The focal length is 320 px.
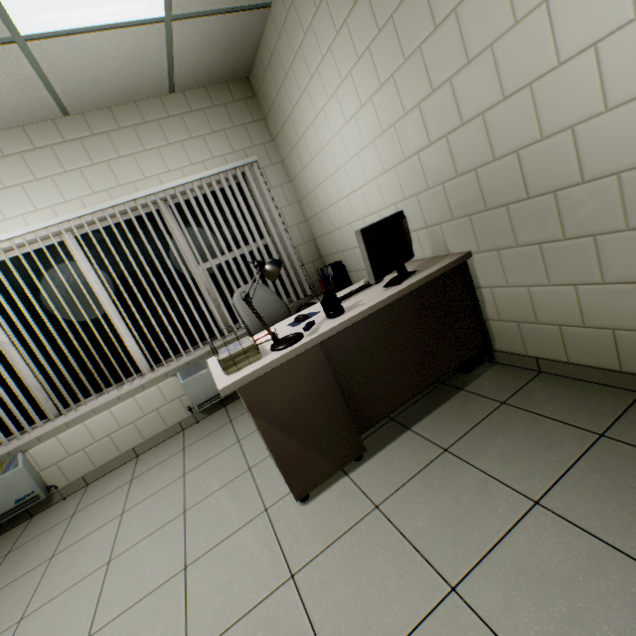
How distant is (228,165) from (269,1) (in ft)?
4.61

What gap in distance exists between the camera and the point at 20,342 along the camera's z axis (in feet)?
10.2

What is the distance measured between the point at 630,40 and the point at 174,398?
4093 mm

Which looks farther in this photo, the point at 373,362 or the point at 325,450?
the point at 373,362

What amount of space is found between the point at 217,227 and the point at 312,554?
336cm

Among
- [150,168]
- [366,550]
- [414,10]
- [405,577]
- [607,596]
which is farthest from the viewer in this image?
[150,168]

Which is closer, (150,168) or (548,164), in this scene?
(548,164)

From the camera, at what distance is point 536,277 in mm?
1838

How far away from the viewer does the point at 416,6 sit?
172 cm

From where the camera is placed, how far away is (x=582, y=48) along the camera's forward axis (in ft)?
4.12

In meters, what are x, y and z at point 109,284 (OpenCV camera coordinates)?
(-2.22, -0.35, 3.39)

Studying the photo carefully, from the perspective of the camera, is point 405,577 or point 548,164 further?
point 548,164

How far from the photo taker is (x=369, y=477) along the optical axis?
6.00 feet

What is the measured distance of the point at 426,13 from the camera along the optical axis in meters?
1.69

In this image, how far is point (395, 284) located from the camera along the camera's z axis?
2059 millimetres

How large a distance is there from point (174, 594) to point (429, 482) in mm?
1426

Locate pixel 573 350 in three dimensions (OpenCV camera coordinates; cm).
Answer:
(148, 19, 184)

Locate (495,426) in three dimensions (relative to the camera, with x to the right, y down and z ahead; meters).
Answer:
(1.01, 0.62, 1.80)

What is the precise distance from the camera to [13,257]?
3.06 meters

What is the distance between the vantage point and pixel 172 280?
3.62m

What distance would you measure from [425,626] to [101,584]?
1.91 metres

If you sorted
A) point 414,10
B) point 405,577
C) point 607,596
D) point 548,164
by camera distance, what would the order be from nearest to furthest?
point 607,596
point 405,577
point 548,164
point 414,10

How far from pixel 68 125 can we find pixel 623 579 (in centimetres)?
473
